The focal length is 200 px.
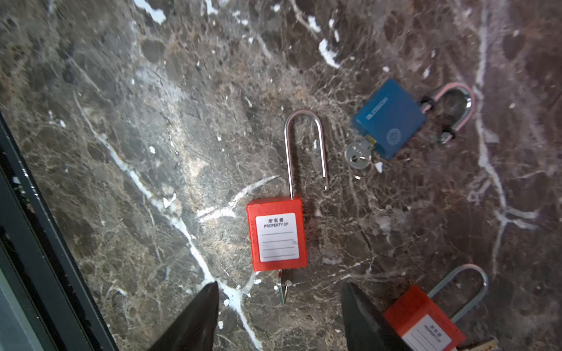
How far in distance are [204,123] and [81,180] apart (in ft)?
0.356

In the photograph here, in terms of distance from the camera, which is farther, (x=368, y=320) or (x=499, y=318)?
(x=499, y=318)

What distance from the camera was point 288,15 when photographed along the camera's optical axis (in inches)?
5.55

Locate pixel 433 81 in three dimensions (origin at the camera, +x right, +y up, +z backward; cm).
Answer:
(11.2, 6.7, -14.3)

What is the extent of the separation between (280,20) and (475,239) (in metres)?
0.214

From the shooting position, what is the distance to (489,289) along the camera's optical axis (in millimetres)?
157

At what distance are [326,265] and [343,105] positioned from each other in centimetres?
11.7

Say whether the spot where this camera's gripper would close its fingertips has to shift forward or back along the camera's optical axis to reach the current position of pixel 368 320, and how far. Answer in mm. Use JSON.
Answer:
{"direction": "back", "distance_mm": 25}

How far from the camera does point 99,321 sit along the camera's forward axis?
0.553 ft

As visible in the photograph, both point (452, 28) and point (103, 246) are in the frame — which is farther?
point (103, 246)

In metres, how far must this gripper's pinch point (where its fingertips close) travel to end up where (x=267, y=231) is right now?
0.046

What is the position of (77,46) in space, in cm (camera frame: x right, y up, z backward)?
(-14.8, 9.3, -14.6)

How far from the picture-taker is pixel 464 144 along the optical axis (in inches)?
5.79

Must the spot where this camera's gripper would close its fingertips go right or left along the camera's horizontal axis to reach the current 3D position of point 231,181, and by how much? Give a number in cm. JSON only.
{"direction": "left", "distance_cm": 3.5}

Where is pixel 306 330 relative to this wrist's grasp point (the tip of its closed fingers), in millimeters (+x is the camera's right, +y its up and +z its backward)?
(24, -66, -70)

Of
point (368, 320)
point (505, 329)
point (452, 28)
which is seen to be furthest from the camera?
point (505, 329)

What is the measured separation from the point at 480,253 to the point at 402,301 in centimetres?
7.1

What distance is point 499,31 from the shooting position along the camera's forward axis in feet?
0.456

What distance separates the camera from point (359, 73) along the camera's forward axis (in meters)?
0.144

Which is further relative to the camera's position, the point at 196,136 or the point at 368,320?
the point at 196,136

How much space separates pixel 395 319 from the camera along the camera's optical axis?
0.148 m

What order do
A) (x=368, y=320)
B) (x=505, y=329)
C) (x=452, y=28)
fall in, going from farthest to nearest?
(x=505, y=329) → (x=452, y=28) → (x=368, y=320)

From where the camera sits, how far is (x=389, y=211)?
6.02 inches

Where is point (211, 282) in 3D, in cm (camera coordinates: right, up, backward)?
(-5.5, -7.8, -16.3)

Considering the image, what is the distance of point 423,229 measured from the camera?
15.4 centimetres

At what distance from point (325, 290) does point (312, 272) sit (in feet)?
0.059

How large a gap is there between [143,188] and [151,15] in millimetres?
119
